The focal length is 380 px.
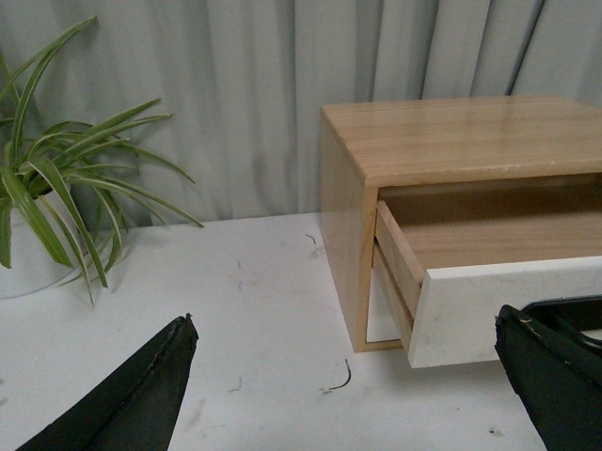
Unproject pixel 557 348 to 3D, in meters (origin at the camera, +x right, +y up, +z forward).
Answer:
(0.055, -0.025, 0.080)

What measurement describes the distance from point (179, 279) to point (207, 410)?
21.9 cm

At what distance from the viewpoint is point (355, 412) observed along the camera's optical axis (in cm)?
34.8

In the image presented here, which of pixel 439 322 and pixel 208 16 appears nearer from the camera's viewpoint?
pixel 439 322

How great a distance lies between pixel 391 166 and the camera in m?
0.31

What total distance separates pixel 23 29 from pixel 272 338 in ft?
1.64

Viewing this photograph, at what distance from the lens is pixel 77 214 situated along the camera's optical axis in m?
0.45

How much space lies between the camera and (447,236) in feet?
1.24

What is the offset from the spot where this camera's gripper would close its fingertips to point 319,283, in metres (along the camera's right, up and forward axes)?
(0.017, -0.050, 0.412)

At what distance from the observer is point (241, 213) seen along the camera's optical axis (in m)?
0.66

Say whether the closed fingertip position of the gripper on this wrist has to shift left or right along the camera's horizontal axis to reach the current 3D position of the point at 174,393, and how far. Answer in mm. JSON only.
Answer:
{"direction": "left", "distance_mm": 38}

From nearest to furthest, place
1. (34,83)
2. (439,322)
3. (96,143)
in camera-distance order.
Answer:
(439,322)
(34,83)
(96,143)

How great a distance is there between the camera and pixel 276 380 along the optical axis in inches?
15.06

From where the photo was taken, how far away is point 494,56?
552 mm

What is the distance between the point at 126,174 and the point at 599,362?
0.63 meters

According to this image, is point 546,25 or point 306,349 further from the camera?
point 546,25

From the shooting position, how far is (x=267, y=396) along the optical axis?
367mm

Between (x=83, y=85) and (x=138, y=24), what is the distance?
118 mm

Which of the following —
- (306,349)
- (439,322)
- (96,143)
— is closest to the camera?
(439,322)

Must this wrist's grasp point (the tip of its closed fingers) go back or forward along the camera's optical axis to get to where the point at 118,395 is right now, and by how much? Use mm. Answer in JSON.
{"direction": "back", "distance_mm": 32}

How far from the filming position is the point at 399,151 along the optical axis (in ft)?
1.13

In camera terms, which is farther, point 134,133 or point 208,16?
point 134,133

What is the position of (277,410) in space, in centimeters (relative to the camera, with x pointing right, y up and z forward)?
(-2.1, -16.9, 35.3)

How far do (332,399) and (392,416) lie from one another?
5.7 centimetres

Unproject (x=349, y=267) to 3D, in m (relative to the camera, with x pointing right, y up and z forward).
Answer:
(0.051, -0.038, 0.395)

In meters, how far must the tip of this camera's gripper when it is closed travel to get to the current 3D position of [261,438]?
0.28

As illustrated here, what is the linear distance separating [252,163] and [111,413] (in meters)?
0.57
